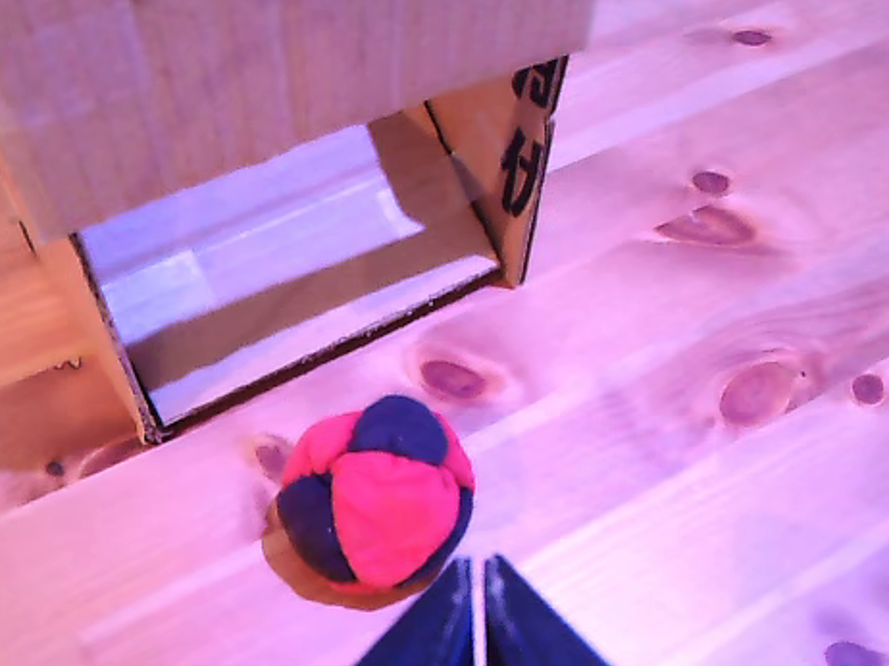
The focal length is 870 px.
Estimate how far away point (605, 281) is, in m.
0.332
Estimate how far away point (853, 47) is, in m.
0.417
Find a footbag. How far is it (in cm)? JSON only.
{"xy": [374, 497], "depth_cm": 23.4}
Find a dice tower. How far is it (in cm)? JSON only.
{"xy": [235, 58], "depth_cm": 18.7}
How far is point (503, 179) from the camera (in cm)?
30.0
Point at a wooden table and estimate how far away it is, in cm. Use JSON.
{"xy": [820, 559], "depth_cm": 27.6}
